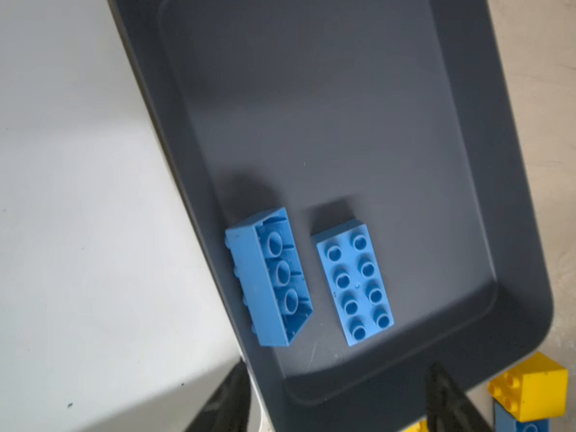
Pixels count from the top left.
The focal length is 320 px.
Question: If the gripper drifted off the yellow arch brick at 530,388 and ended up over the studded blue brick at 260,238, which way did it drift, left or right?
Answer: left

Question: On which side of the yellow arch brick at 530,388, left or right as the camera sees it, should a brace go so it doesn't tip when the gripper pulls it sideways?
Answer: left

